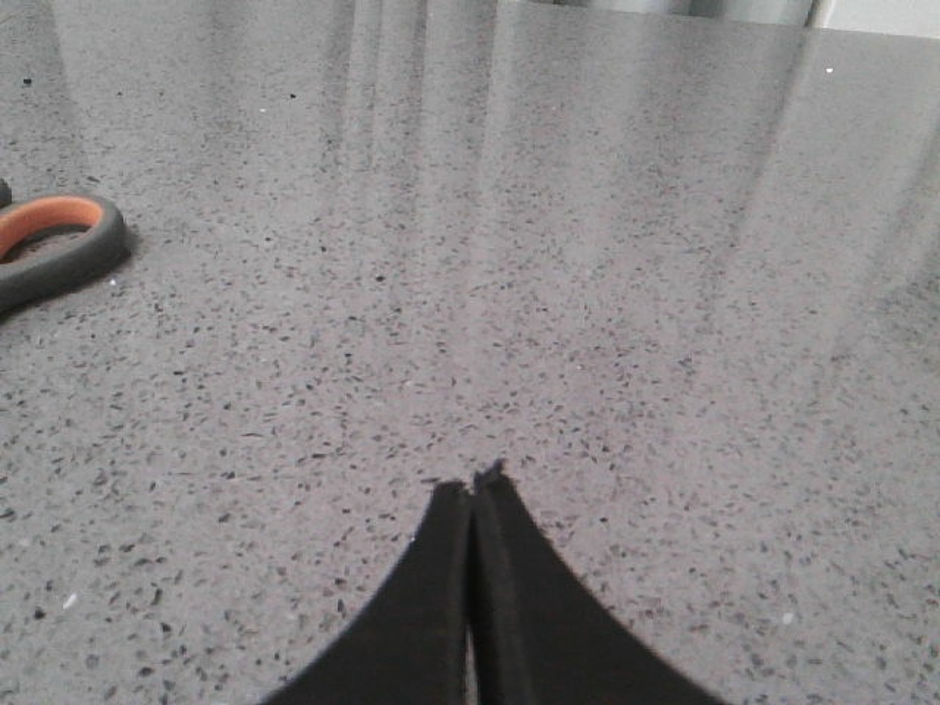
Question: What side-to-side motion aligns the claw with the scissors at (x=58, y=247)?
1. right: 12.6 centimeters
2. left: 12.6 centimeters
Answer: 2.

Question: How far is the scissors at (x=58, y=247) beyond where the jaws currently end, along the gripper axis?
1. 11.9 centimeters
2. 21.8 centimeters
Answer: 1.

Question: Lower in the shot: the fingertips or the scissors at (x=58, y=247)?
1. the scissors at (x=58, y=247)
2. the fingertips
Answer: 2.

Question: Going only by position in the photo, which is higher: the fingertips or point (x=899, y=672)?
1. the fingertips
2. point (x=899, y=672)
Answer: 1.

